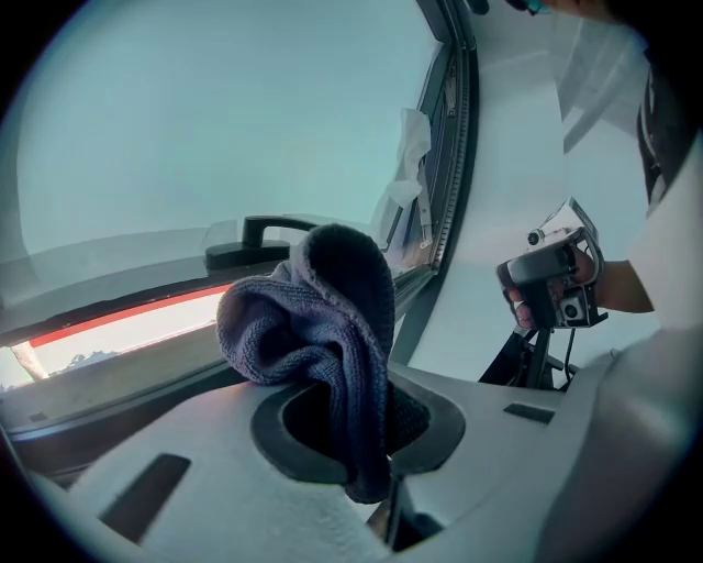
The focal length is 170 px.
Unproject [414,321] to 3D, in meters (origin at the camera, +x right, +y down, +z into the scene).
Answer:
(0.215, 0.146, 0.537)

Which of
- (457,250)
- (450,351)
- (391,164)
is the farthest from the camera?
(450,351)

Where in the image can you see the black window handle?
[258, 232]

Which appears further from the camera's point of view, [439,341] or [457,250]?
[439,341]

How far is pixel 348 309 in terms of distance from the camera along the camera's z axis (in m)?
0.069

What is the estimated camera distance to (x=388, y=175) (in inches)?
14.88

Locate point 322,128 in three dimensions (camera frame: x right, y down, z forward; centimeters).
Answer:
(-4.7, -24.4, 21.1)

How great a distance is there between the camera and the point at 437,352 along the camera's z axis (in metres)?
0.522

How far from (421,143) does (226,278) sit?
495 mm

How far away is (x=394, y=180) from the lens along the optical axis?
1.259ft

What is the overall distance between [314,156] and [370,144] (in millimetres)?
147

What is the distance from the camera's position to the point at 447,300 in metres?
0.473

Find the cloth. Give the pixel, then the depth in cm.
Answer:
(320,320), 7.2 cm

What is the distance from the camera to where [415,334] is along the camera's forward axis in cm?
54.6

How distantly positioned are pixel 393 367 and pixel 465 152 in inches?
20.94

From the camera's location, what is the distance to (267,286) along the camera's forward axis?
0.221 ft

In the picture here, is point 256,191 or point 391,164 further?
point 391,164

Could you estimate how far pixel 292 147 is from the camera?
7.82 inches
